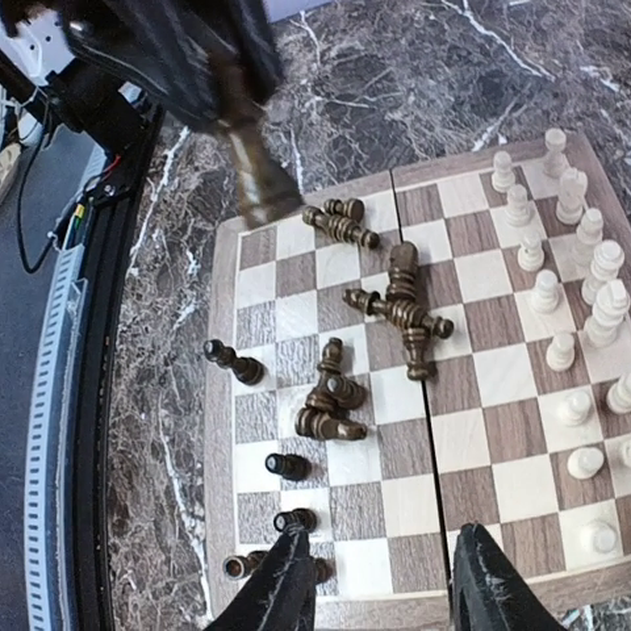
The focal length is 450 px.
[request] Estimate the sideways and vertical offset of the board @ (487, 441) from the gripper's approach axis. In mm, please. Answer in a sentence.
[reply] It's 53 mm right and 66 mm down.
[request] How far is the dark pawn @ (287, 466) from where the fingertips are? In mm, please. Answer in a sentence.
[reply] The dark pawn @ (287, 466) is 141 mm away.
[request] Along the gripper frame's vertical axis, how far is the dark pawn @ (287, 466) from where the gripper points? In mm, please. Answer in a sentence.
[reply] The gripper should go 79 mm down.
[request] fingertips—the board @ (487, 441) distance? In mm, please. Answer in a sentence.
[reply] I'd put it at 139 mm.
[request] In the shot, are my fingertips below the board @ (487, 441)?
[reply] Yes.
